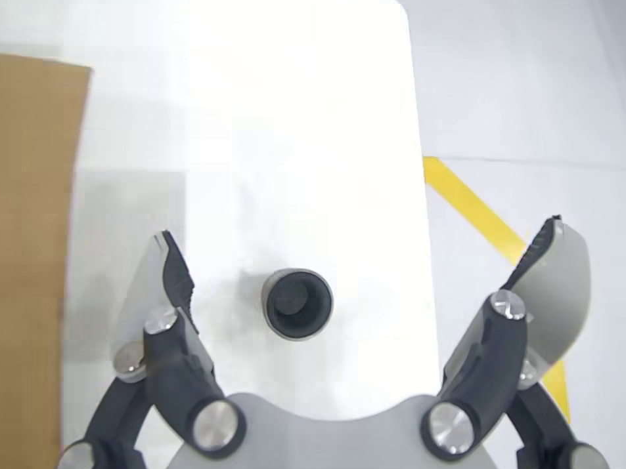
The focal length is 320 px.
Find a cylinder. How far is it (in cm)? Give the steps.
Location: (298, 305)
Edges: (261, 304), (332, 304)
Span in the image = 332 − 261 = 71 px
Physical span ≈ 5.1 cm
Distance from the camera = focal length × physical span / span in the image = 320 × 5.1 / 71 = 23.0 cm
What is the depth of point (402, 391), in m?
0.297
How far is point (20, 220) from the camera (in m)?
0.122
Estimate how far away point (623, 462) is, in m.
0.945
